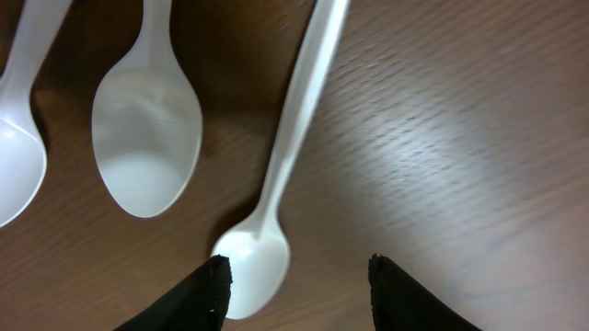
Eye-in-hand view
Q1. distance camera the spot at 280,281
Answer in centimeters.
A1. 16.8 centimeters.

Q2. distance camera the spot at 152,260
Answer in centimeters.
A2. 15.6 centimeters.

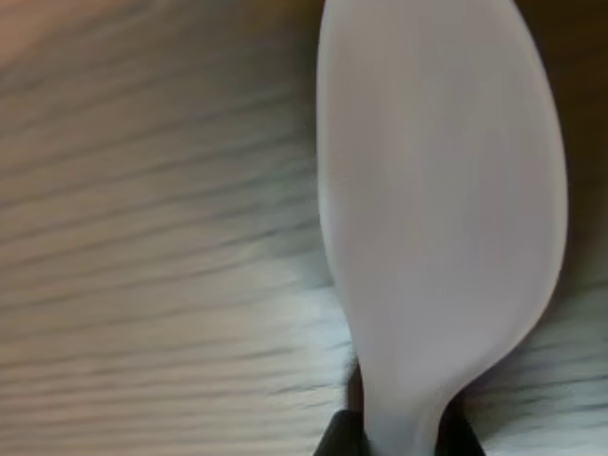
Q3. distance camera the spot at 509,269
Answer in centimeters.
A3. 7.2 centimeters.

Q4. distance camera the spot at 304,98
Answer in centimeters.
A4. 7.4 centimeters.

